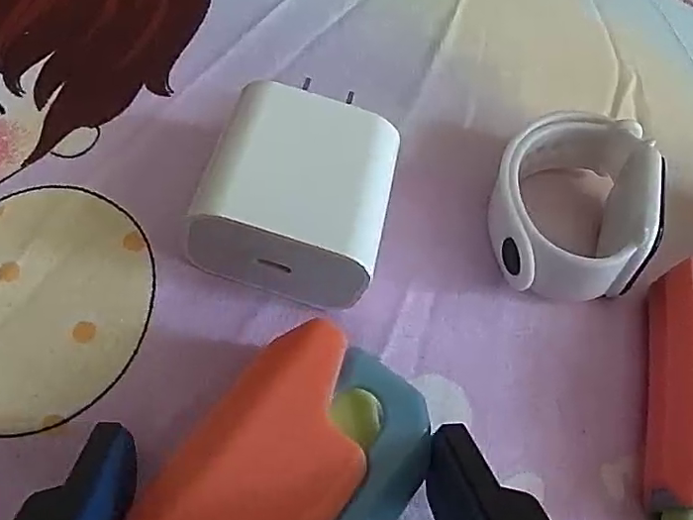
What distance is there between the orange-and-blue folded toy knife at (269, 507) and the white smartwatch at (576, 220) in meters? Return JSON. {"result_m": 0.127}
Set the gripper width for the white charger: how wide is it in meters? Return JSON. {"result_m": 0.041}
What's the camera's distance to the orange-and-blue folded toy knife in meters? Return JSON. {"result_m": 0.101}
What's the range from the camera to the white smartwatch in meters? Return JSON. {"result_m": 0.167}
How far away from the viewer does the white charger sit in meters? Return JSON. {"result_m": 0.128}
